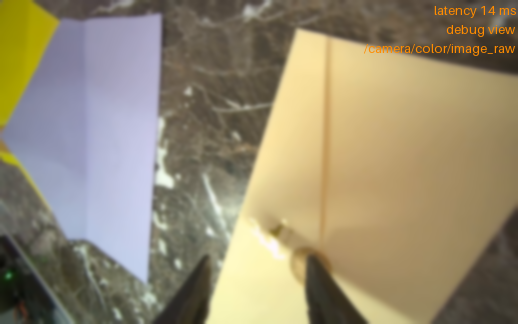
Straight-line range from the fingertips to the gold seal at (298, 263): 3 centimeters.
